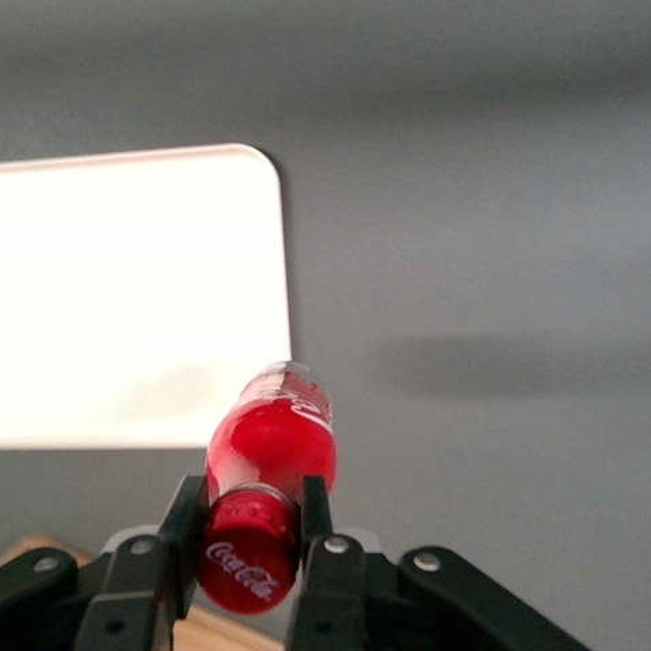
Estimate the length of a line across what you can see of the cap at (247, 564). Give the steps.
Actual size ≈ 3.1 cm
Edges: (236, 612), (265, 487)
Apparent size = √((265 − 236)² + (612 − 487)²) = 128 px
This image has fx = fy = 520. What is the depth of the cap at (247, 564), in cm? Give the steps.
Distance = focal length × actual size ÷ apparent size = 520 × 3.1 ÷ 128 = 12.6 cm
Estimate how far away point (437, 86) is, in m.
0.41
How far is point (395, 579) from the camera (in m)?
0.10
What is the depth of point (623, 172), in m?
0.41
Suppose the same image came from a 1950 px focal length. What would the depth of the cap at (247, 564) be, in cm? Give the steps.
Distance = focal length × actual size ÷ apparent size = 1950 × 3.1 ÷ 128 = 47.2 cm
